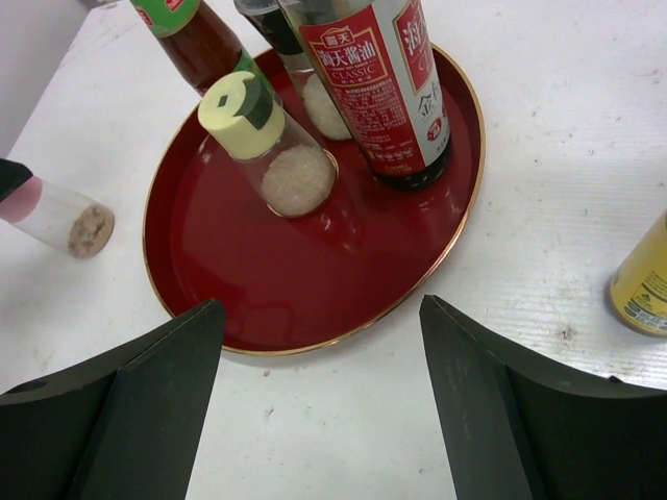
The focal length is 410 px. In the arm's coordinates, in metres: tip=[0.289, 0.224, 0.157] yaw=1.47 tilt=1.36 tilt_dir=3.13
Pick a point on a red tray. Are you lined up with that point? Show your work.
Red tray: pixel (198, 281)
Going straight down, the gripper lands at: (411, 371)
Error right in the picture ≈ -0.176 m
Error up in the picture ≈ 0.088 m
Picture right, in the arm's axes = (cos(yaw), sin(yaw)) = (cos(1.47), sin(1.47)) = (0.101, 0.995)
Picture up, in the arm's axes = (-sin(yaw), cos(yaw)) = (-0.995, 0.101)
Move = error right × picture right + error up × picture up = -0.176 × (0.101, 0.995) + 0.088 × (-0.995, 0.101) = (-0.105, -0.166) m
Target = tip + move = (0.289, 0.224) + (-0.105, -0.166) = (0.184, 0.058) m
Length of the move = √((-0.105)² + (-0.166)²) = 0.196 m
Lined up (within 0.02 m)? 0.196 ≥ 0.02, so no
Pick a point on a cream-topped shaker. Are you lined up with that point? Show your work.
Cream-topped shaker: pixel (261, 135)
Going straight down, the gripper lands at: (411, 371)
Error right in the picture ≈ -0.061 m
Error up in the picture ≈ 0.135 m
Picture right, in the arm's axes = (cos(yaw), sin(yaw)) = (cos(1.47), sin(1.47)) = (0.101, 0.995)
Picture up, in the arm's axes = (-sin(yaw), cos(yaw)) = (-0.995, 0.101)
Move = error right × picture right + error up × picture up = -0.061 × (0.101, 0.995) + 0.135 × (-0.995, 0.101) = (-0.140, -0.047) m
Target = tip + move = (0.289, 0.224) + (-0.140, -0.047) = (0.149, 0.177) m
Length of the move = √((-0.140)² + (-0.047)²) = 0.148 m
Lined up (within 0.02 m)? 0.148 ≥ 0.02, so no
